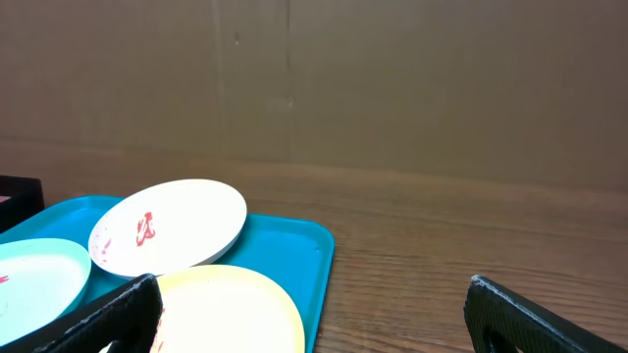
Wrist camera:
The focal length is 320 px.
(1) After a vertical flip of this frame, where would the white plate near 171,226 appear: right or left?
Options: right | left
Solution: left
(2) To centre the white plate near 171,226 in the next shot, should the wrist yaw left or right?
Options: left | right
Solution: left
